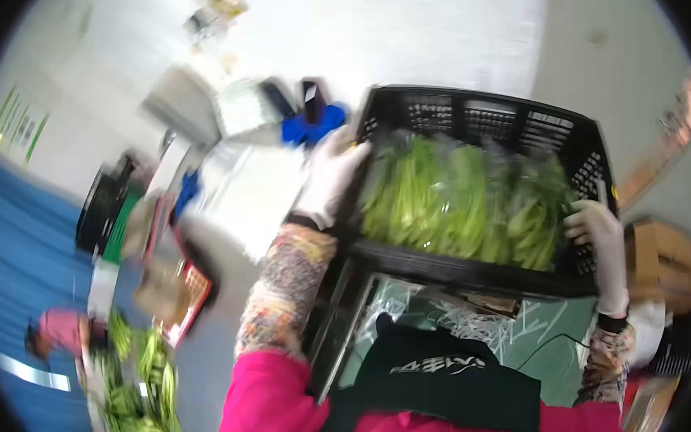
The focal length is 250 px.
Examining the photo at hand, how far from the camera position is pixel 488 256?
0.47 metres

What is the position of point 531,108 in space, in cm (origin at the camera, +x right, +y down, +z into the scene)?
(42.8, -25.1, 41.5)

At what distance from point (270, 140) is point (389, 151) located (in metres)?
0.44

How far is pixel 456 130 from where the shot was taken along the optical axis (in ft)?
1.89

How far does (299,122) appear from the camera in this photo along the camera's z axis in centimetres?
76.9

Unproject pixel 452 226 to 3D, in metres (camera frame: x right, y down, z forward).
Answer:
(0.243, 0.023, 0.529)

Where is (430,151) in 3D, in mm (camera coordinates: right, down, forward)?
(222, -167, 606)

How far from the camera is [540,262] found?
40.7 cm

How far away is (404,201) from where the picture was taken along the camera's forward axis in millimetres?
561

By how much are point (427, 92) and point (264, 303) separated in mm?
546

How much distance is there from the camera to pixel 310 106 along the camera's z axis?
2.353 ft

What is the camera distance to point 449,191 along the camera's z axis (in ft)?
1.83

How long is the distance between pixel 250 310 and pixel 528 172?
642 millimetres

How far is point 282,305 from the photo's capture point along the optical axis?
0.972 ft

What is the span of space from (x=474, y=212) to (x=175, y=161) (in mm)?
1286

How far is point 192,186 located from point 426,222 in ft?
2.95

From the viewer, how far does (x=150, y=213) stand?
0.83 metres

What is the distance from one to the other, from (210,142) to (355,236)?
0.82 m
